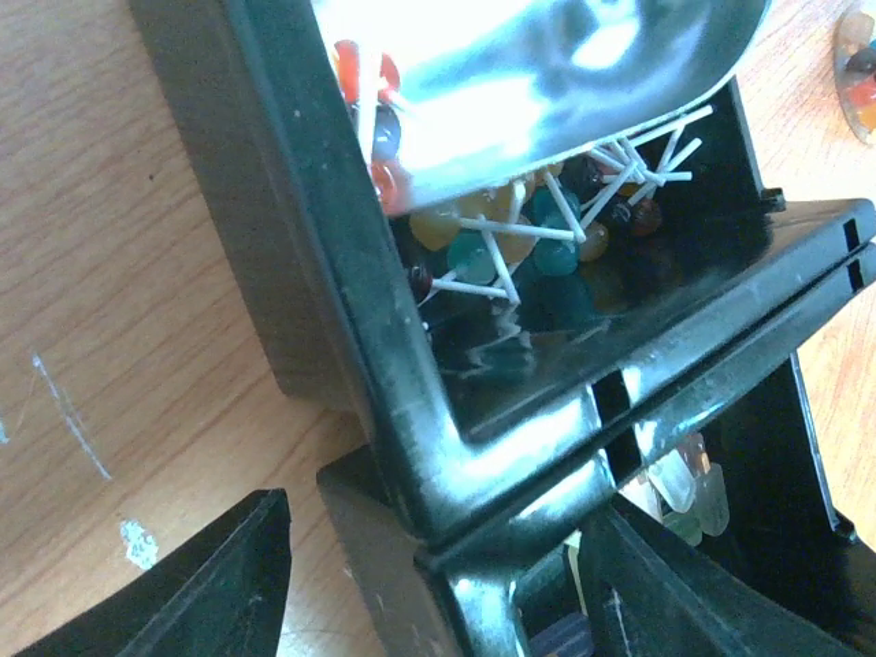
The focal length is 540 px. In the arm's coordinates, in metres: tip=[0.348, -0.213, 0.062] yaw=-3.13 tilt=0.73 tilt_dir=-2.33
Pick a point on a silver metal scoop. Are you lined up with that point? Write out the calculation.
Silver metal scoop: pixel (515, 85)
Spot straight below the gripper: (436, 524)
Gap right in the picture ≈ 0.033 m
Gap up in the picture ≈ 0.098 m
Picture right, in the arm's axes = (cos(yaw), sin(yaw)) = (cos(-3.13), sin(-3.13)) = (-1.000, -0.012)
Picture up, in the arm's axes = (-sin(yaw), cos(yaw)) = (0.012, -1.000)
Move = gap right × picture right + gap up × picture up = 0.033 × (-1.000, -0.012) + 0.098 × (0.012, -1.000) = (-0.032, -0.098) m
Target = tip + move = (0.348, -0.213) + (-0.032, -0.098) = (0.316, -0.311) m
Distance to move = √((-0.032)² + (-0.098)²) = 0.103 m
Lined up (within 0.02 m)? 0.103 ≥ 0.02, so no
